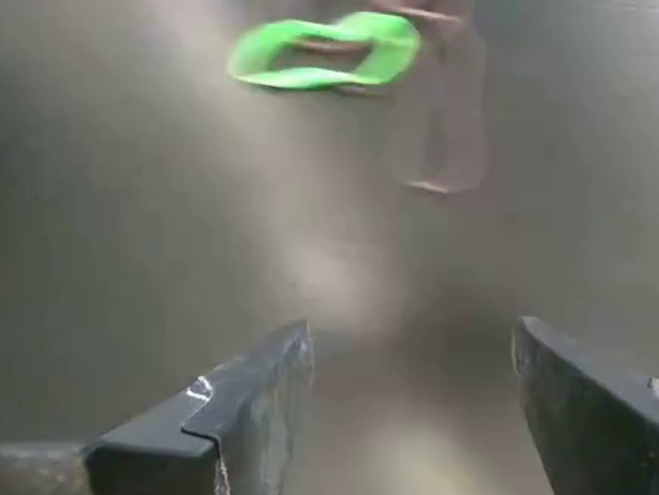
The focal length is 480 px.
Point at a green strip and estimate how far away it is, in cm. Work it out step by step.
Position in the image: (385, 30)
Edge pixels: (231, 57), (419, 45)
Span in pixels = √((419 − 231)² + (57 − 45)²) = 188 px
True span ≈ 8.9 cm
Distance = focal length × true span ÷ span in pixels = 480 × 8.9 ÷ 188 = 22.7 cm
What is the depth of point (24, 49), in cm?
24.4
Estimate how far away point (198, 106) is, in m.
0.23
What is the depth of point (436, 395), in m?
0.20
